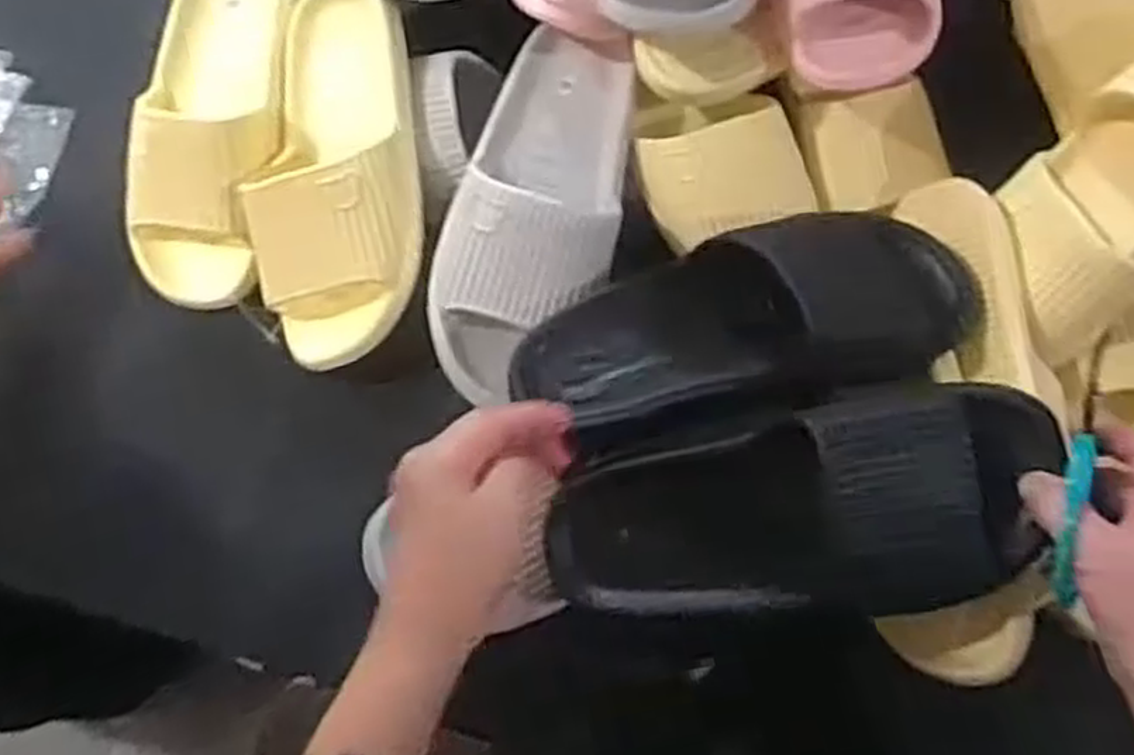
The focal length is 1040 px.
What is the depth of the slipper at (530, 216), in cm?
65.3
